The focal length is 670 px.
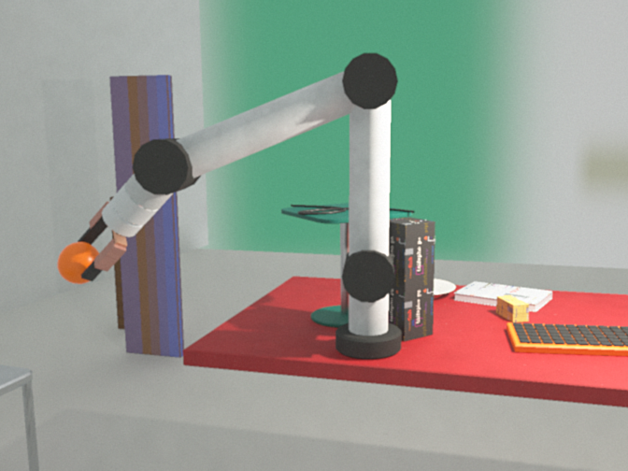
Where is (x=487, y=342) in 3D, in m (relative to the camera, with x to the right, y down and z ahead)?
(0.305, 0.188, 1.165)

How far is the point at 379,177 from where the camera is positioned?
106.5cm

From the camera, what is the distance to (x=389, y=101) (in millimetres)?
1060

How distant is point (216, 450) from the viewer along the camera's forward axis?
249.2cm

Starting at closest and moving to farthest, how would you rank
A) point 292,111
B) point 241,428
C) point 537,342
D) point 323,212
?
1. point 292,111
2. point 537,342
3. point 323,212
4. point 241,428

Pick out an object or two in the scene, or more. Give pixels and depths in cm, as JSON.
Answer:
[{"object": "book", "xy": [492, 291], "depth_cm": 145.5}, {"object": "box", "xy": [412, 277], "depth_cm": 116.6}]

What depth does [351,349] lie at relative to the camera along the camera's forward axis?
109.3cm

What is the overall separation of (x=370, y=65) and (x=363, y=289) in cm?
35.1

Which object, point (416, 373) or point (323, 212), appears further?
point (323, 212)

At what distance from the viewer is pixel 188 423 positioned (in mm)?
2724

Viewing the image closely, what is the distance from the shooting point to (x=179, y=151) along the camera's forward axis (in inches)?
40.15

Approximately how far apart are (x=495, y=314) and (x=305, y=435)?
146.3 cm

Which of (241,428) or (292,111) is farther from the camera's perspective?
(241,428)

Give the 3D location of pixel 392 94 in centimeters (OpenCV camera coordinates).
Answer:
(12.0, -21.6, 102.4)

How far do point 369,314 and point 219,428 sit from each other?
5.785 feet

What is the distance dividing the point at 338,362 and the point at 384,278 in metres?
0.154

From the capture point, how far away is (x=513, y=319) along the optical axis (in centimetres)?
127.5

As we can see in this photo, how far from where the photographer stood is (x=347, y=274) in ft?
3.531
